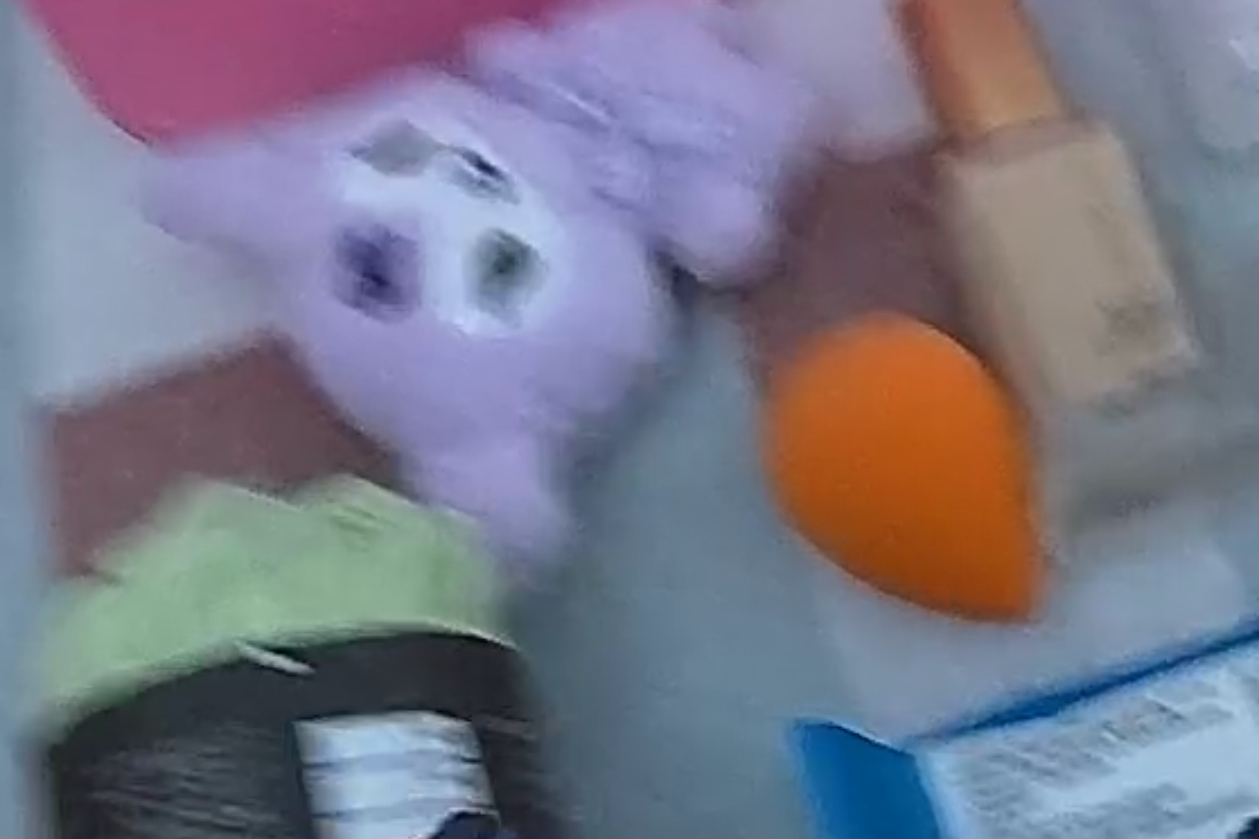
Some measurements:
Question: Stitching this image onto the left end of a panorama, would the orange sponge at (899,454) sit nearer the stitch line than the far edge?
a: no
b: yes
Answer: b

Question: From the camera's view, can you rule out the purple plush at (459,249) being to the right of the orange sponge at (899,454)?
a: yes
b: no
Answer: a

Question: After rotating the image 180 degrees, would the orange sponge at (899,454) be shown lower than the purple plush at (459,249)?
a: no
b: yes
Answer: a

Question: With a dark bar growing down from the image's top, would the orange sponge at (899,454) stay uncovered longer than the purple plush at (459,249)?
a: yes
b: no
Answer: a

